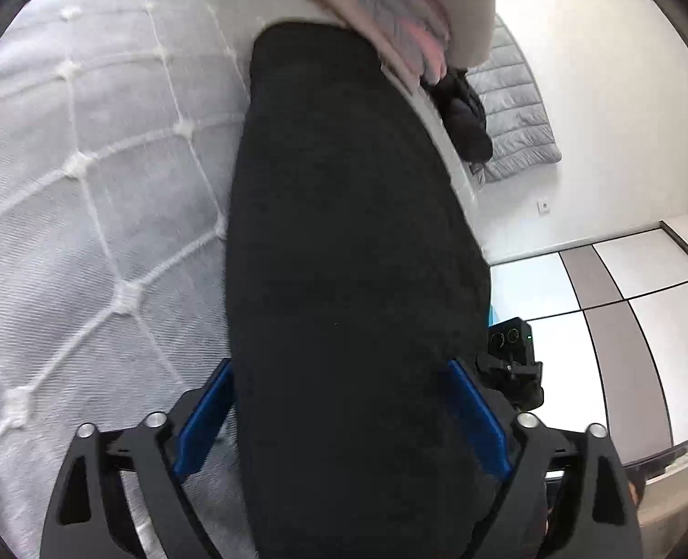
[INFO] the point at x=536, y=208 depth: 1.66 m
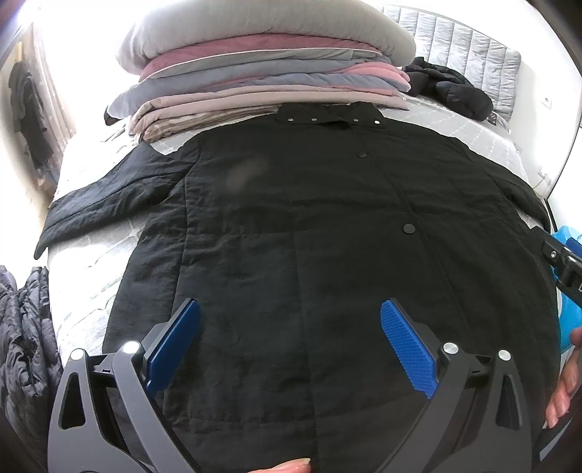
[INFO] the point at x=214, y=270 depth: 0.21 m
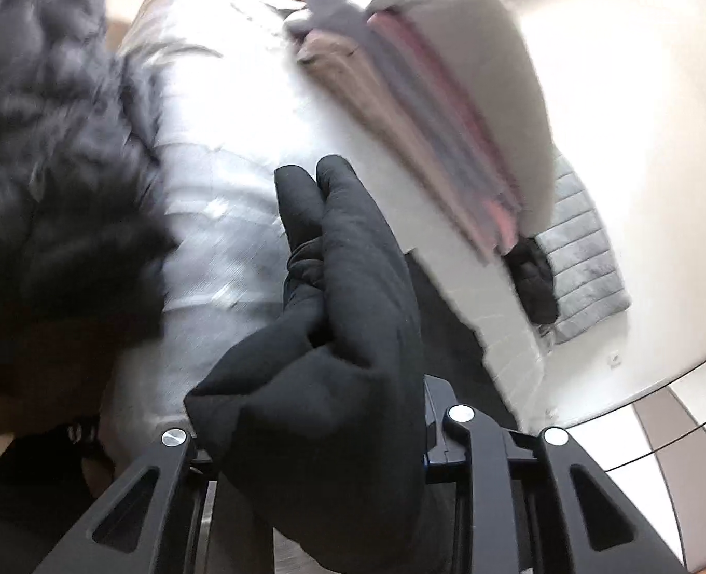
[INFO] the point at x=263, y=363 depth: 0.09 m
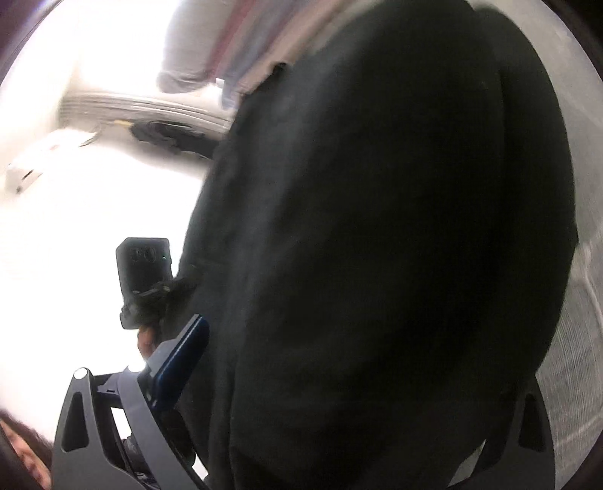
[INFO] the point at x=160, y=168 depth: 1.63 m
